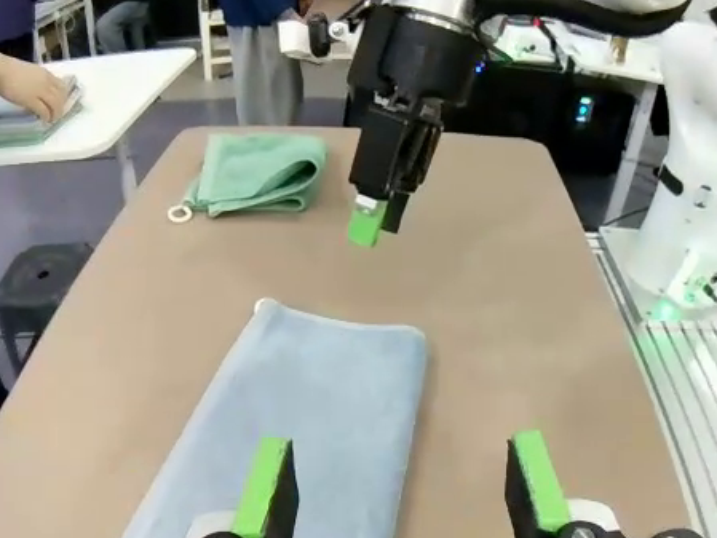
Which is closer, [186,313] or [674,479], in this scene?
[674,479]

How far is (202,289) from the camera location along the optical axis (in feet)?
1.953

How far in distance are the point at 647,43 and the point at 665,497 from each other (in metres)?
2.142

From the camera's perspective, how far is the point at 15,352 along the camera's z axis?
1.381 m

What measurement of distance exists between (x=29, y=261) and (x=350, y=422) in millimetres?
1340

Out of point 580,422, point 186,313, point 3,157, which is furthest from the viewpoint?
point 3,157

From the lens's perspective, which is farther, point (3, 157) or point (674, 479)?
point (3, 157)

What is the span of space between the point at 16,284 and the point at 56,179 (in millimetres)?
1576

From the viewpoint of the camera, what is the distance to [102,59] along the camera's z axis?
1.349m

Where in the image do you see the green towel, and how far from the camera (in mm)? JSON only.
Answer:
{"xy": [257, 168], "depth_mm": 766}

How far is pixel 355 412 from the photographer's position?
0.469m

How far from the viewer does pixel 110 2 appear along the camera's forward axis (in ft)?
11.255

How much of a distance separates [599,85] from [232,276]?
2.409m

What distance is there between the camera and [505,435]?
45.0 cm

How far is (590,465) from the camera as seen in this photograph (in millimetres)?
422

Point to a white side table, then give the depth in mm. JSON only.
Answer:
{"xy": [133, 91], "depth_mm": 1132}

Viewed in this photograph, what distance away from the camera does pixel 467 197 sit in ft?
2.467

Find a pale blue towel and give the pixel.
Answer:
(299,441)

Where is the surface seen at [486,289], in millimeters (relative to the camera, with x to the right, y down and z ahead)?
(134, 21, 600)

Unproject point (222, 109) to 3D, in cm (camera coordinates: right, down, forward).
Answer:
(-82.3, -96.7, 336.1)
